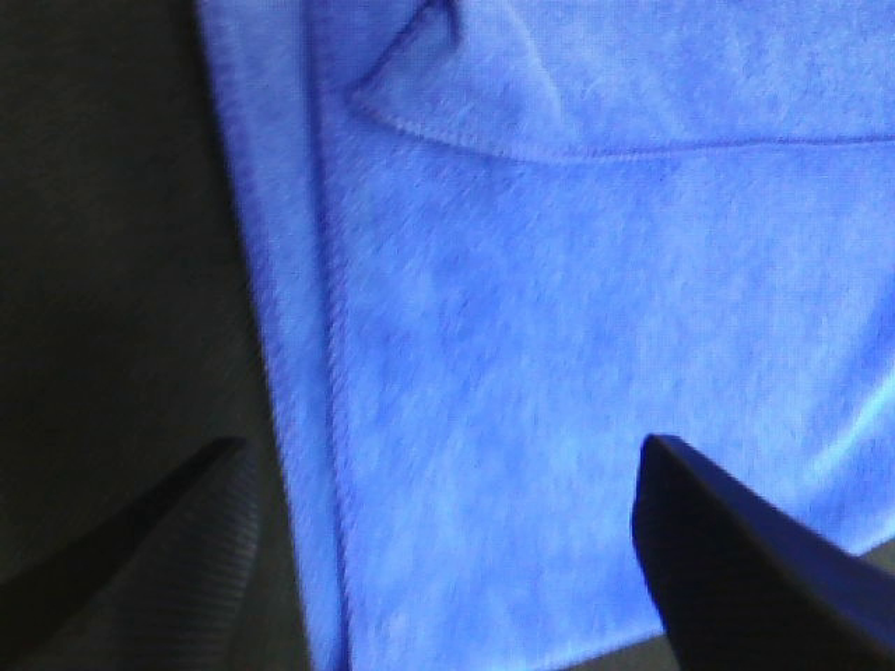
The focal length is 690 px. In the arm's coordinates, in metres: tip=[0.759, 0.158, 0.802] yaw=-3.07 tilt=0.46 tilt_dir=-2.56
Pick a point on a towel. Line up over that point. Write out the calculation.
Towel: at (560, 306)
Spot straight below the gripper: (338, 389)
Gap right in the picture ≈ 0.068 m
Gap up in the picture ≈ 0.019 m
Picture right, in the arm's axes = (cos(yaw), sin(yaw)) = (cos(-3.07), sin(-3.07)) = (-0.997, -0.072)
Picture up, in the arm's axes = (-sin(yaw), cos(yaw)) = (0.072, -0.997)
Move = gap right × picture right + gap up × picture up = 0.068 × (-0.997, -0.072) + 0.019 × (0.072, -0.997) = (-0.066, -0.024) m
New position = tip + move = (0.759, 0.158) + (-0.066, -0.024) = (0.693, 0.134) m
Length of the move = √((-0.066)² + (-0.024)²) = 0.070 m
Lined up before the move (within 0.02 m)? 0.070 ≥ 0.02, so no
